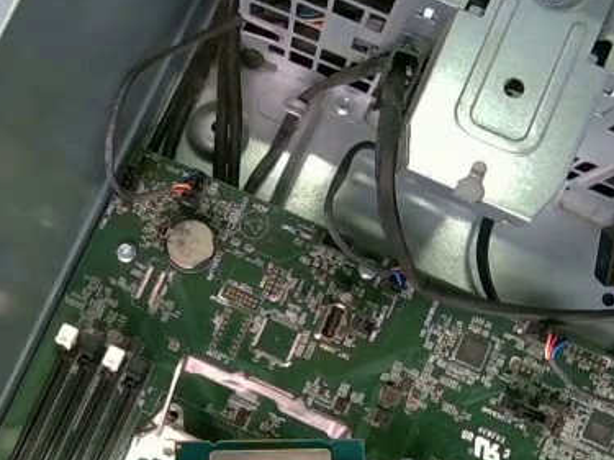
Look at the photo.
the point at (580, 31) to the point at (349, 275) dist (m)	0.120
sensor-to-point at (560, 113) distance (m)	0.203
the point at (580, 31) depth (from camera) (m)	0.207
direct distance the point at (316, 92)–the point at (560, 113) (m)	0.116
